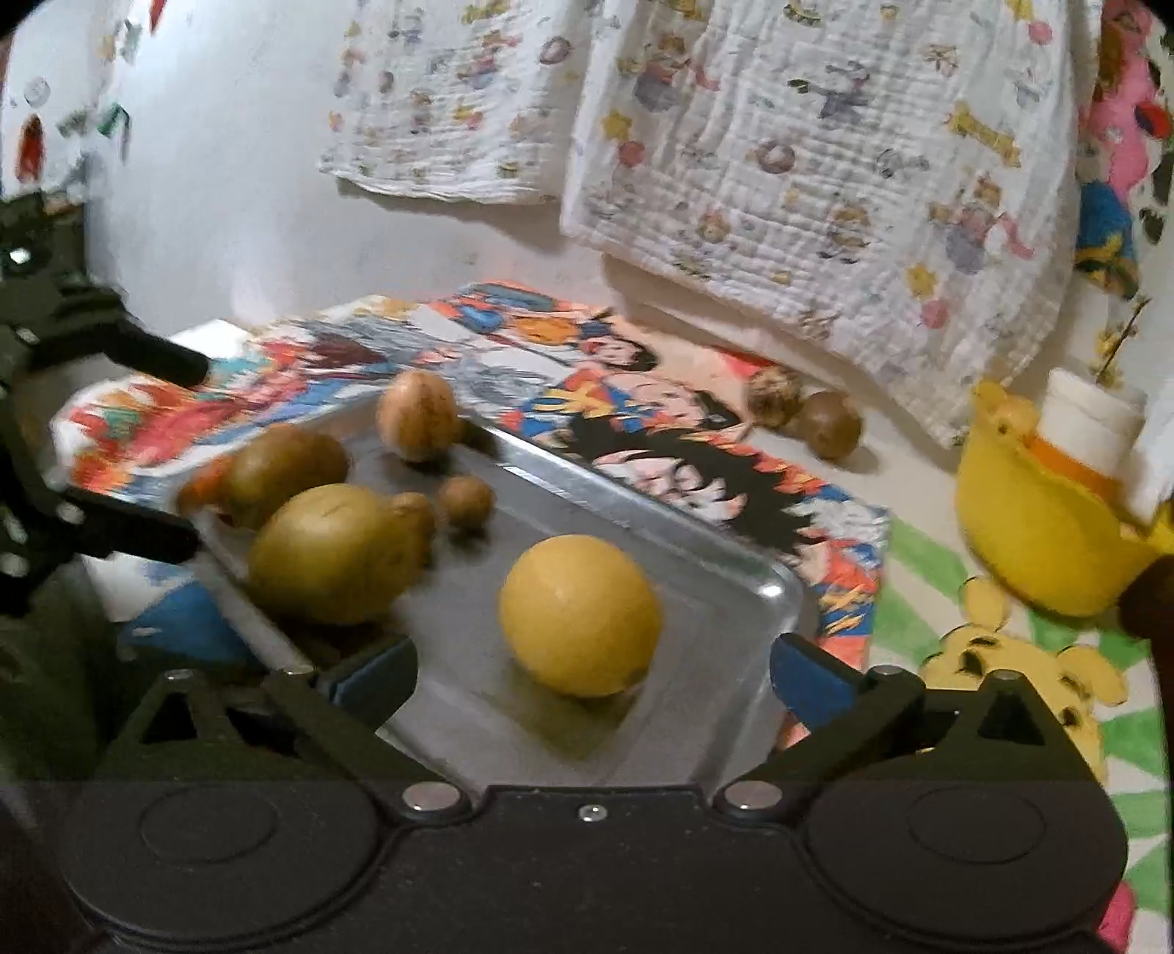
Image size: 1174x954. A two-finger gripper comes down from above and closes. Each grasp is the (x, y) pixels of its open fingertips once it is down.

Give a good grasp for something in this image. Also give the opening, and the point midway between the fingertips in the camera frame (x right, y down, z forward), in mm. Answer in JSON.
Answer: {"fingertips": [[432, 483], [508, 552]], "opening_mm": 67, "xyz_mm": [-63, 5, 269]}

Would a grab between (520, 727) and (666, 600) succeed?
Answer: Yes

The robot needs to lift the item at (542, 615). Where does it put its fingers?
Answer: [[474, 605], [676, 663]]

